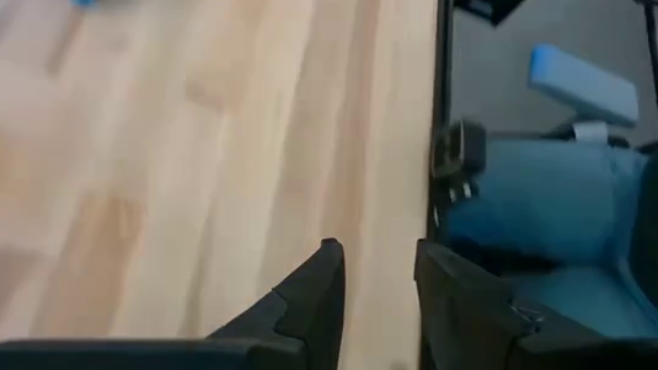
If I'm looking through this camera, how far away is pixel (624,11) in cm?
201.3 cm.
What is the Euclidean distance between pixel (65,70) and pixel (561,321) in cm?
36.1 cm.
Guess how far pixel (65,70) is from the lens. (Unit: cm)
31.0 cm.
Pixel (474,70) closer than 80 cm to the lens? Yes or no?
No.
How far back from the lens is pixel (561,321) in cm?
6.1 cm.
camera to pixel (70,130) longer than camera to pixel (609,0)? Yes or no?
No.
How far does pixel (458,169) lie from the point of view of this shot in cm?
33.3 cm.
